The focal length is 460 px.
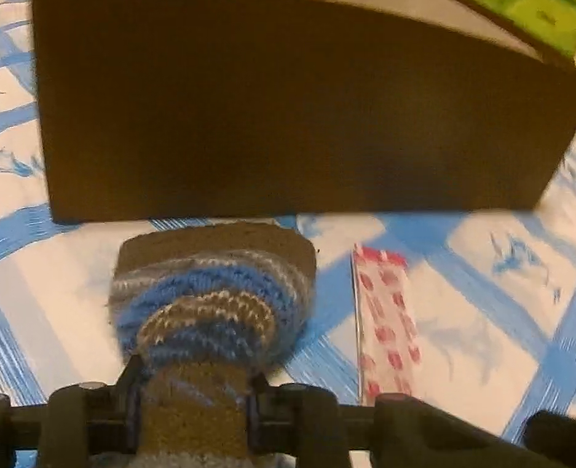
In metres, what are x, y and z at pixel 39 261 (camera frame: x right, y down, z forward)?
(-0.112, 0.012, 0.187)

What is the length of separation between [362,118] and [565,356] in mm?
174

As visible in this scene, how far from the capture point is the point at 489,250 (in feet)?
0.893

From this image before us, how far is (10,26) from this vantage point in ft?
1.341

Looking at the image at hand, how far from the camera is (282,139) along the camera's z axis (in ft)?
0.694

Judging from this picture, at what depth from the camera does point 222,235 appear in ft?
0.539

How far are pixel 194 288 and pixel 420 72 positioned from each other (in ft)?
0.493

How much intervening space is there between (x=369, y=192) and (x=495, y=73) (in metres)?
0.100

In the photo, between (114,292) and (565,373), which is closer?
(114,292)

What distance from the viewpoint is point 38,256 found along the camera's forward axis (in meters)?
0.189

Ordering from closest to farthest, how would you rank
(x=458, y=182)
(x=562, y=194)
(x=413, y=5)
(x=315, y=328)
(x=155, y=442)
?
(x=155, y=442)
(x=315, y=328)
(x=458, y=182)
(x=562, y=194)
(x=413, y=5)

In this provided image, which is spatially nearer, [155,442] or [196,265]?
[155,442]

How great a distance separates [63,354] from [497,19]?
15.75 inches

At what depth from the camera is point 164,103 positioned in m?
0.180

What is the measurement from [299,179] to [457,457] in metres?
0.179

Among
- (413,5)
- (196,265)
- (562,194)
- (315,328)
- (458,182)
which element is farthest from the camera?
(413,5)

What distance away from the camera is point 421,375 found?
0.192 m

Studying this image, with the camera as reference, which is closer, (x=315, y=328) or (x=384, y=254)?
(x=315, y=328)

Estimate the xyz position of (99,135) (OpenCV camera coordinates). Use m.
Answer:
(-0.079, -0.043, 0.181)

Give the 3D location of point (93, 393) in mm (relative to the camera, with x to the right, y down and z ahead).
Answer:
(-43, 36, 92)

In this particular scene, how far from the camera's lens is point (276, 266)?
157 mm

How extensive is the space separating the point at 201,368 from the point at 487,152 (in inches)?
8.81

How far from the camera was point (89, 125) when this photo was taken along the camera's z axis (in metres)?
0.176
